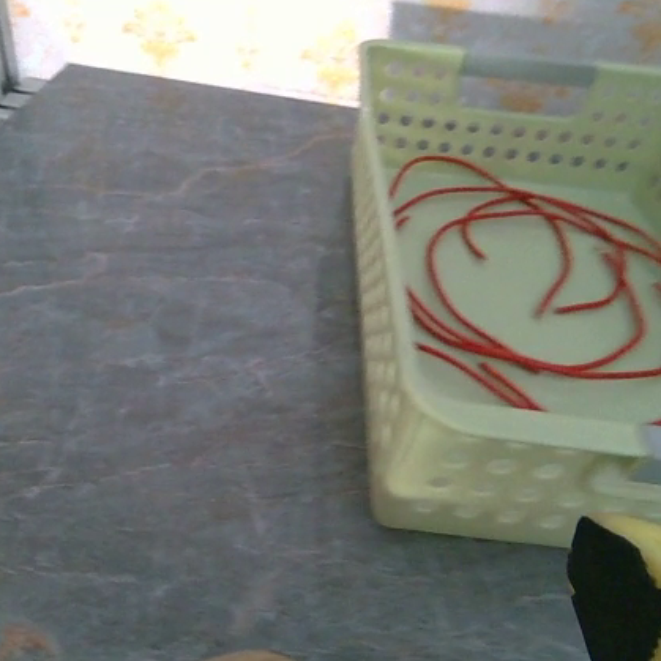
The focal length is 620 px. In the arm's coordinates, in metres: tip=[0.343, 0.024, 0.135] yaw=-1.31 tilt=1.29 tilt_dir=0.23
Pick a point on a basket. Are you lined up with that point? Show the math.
Basket: pixel (655, 153)
Spot straight below the gripper: below the image
Error right in the image ≈ 0.262 m
Error up in the image ≈ 0.321 m
Image right, in the arm's axes = (cos(yaw), sin(yaw)) = (cos(-1.31), sin(-1.31)) = (0.258, -0.966)
Image up, in the arm's axes = (-sin(yaw), cos(yaw)) = (0.966, 0.258)
Move = error right · image right + error up · image up = 0.262 · (0.258, -0.966) + 0.321 · (0.966, 0.258) = (0.378, -0.170) m
Target = tip + move = (0.343, 0.024) + (0.378, -0.170) = (0.721, -0.146) m
Distance to move = √(0.378² + (-0.170)²) = 0.414 m
Lined up (within 0.02 m)? 0.414 ≥ 0.02, so no
